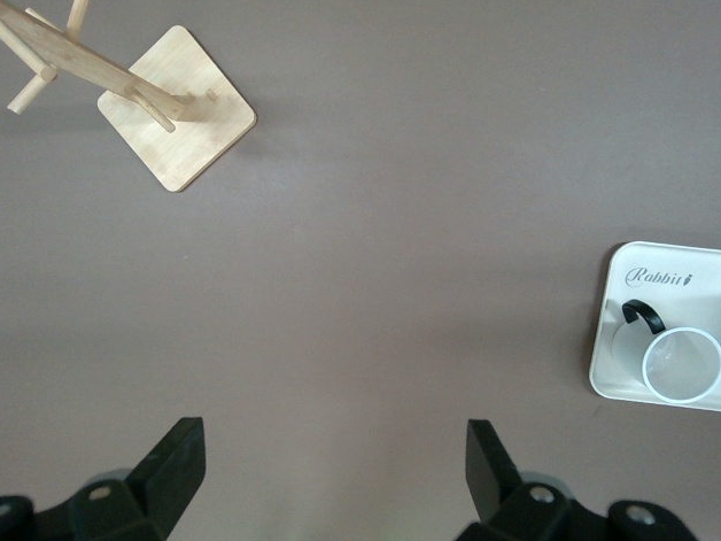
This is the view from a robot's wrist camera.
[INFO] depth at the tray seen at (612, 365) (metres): 0.612
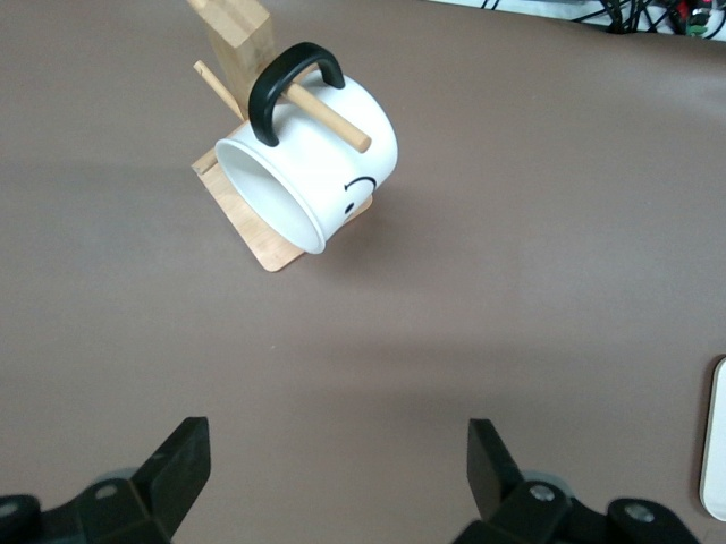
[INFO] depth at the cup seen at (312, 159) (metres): 0.256
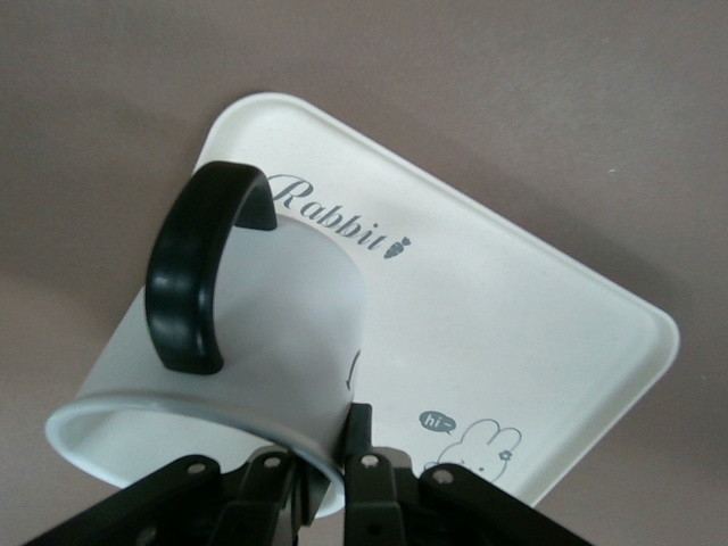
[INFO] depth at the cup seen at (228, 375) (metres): 0.112
